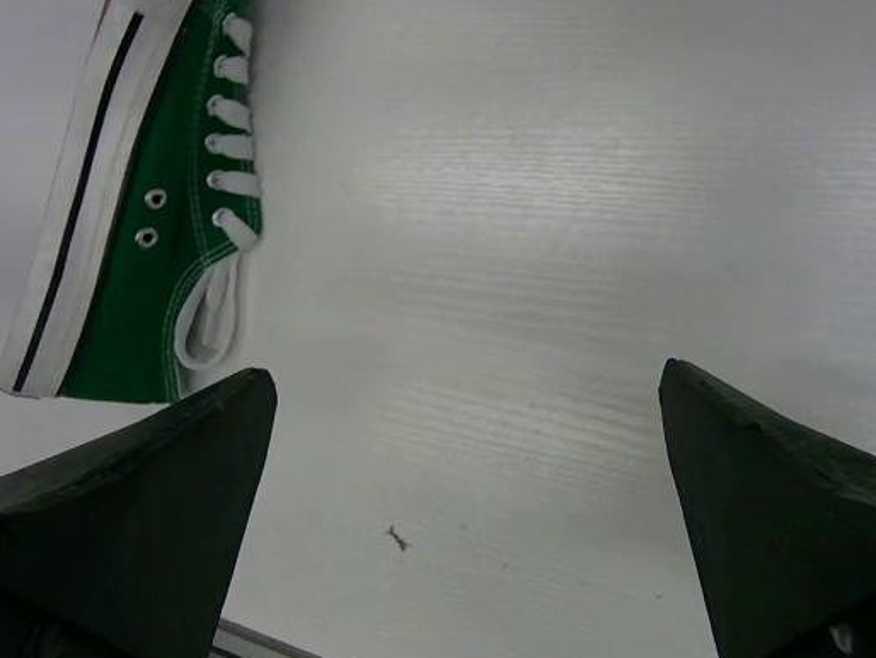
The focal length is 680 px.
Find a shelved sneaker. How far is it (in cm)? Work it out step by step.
Pixel: (154, 219)
Edge pixels: (71, 118), (255, 171)
Apparent size = √((255 - 71)² + (171 - 118)²) = 191 px
Real size ≈ 7.8 cm
Depth = focal length · real size / apparent size = 680 · 7.8 / 191 = 27.8 cm
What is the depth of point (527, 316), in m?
0.271
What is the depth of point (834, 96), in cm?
22.4
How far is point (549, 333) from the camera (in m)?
0.268
